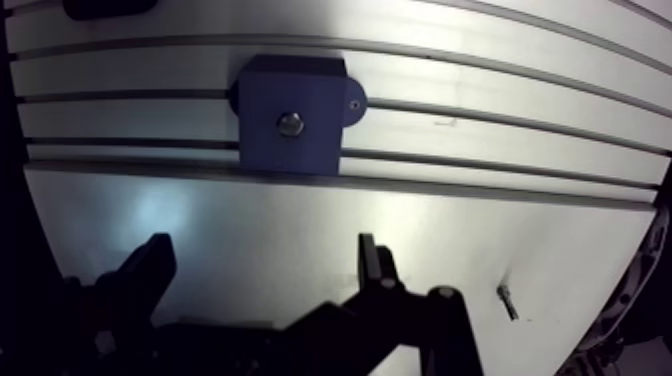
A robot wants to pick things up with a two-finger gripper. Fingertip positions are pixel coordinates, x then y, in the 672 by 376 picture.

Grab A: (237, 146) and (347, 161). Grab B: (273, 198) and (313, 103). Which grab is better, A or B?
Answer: A

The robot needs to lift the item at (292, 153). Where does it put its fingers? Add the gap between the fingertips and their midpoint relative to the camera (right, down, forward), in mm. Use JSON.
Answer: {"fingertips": [[236, 108], [353, 114]], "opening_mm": 90, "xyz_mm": [-29, -66, 284]}

